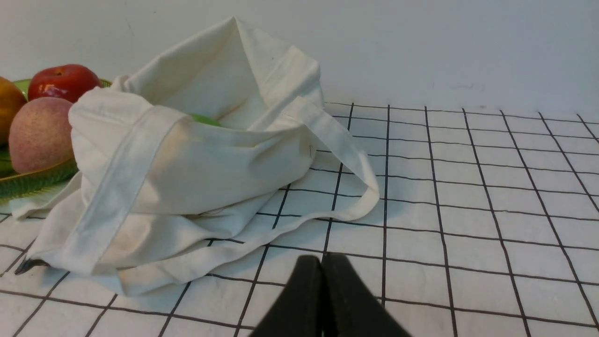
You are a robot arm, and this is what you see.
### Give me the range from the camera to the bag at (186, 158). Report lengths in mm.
328

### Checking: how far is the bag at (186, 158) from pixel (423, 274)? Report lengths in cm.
20.4

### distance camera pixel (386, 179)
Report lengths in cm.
44.1

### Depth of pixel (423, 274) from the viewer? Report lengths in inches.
13.0

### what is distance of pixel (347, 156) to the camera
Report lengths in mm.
378

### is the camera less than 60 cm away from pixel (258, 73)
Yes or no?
yes

